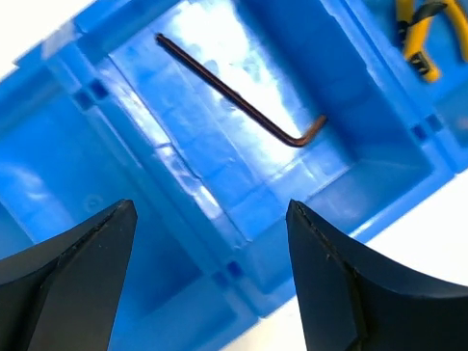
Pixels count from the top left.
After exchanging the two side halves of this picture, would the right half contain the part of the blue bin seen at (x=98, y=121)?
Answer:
yes
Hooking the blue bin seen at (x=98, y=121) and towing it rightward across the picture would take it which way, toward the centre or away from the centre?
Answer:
toward the centre
